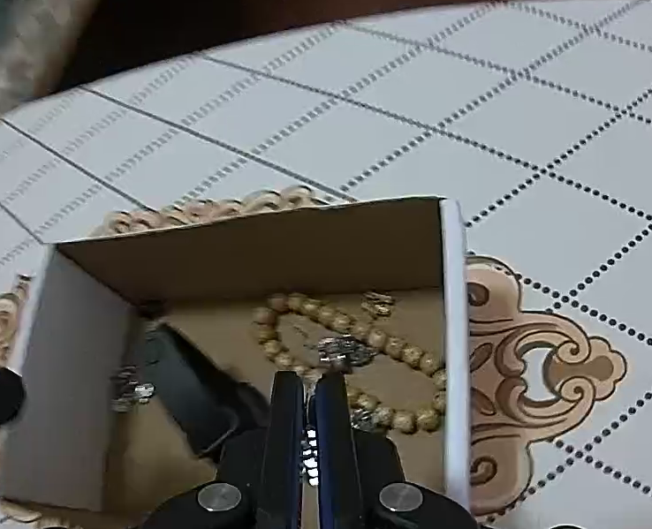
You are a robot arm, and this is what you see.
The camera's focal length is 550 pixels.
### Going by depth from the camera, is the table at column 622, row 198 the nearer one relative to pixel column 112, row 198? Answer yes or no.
Yes

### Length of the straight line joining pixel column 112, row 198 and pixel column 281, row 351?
16.0 centimetres

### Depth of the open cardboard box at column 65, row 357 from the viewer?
22.2 centimetres

